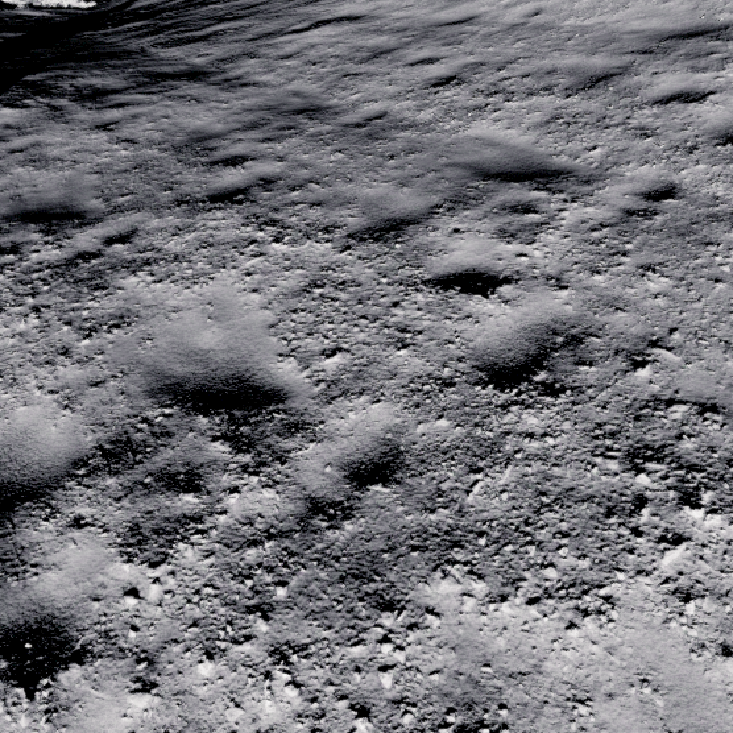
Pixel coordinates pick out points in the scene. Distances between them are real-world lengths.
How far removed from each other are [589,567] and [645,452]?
0.88 meters

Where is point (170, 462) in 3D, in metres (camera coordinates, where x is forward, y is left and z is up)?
(3.09, 1.47, -0.72)

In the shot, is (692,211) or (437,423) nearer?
(437,423)

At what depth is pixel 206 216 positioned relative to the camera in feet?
16.3

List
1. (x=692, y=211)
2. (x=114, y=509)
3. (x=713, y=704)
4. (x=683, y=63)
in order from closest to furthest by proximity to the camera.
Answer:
(x=713, y=704) → (x=114, y=509) → (x=692, y=211) → (x=683, y=63)

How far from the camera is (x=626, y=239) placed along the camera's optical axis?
409cm

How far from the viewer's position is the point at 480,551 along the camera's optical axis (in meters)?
2.52

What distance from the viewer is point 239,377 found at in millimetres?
3505

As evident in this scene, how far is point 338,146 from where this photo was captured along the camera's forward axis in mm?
5979

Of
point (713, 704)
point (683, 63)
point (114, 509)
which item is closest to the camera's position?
point (713, 704)

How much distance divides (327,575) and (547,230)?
375 centimetres

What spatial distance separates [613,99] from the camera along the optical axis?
5.68 metres

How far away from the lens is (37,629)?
8.13ft

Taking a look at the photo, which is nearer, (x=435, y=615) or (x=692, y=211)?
(x=435, y=615)

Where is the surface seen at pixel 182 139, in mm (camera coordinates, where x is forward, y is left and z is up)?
(6759, 2952, 3633)

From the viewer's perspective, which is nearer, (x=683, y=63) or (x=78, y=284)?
(x=78, y=284)

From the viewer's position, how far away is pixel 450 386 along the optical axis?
328 centimetres

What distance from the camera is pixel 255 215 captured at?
4.89 metres

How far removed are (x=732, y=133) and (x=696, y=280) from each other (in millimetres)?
2463

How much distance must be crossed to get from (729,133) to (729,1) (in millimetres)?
3654

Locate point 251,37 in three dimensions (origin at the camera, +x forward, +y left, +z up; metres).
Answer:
(10.49, 2.85, 8.06)

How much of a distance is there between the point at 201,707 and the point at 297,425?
1.74 metres

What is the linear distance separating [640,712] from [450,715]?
90cm
